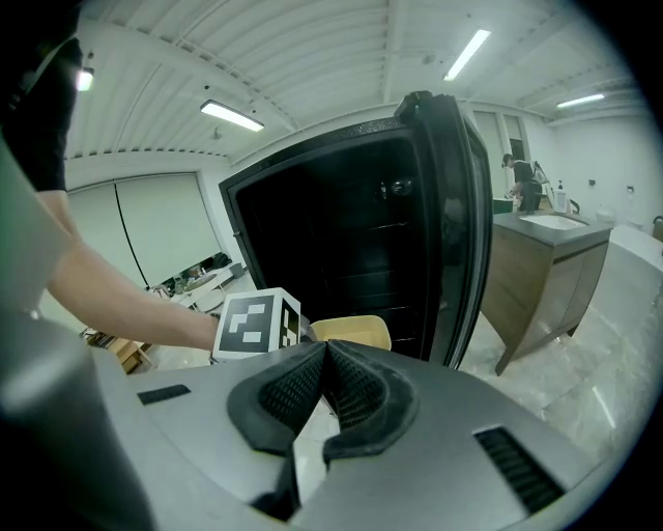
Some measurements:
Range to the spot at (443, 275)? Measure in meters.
0.203m.
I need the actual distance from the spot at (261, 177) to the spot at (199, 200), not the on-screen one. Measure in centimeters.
383.9cm.
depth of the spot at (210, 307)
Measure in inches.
80.2in.
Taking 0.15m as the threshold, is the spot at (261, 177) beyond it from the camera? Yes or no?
Yes.
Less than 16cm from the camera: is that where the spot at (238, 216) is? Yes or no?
No.
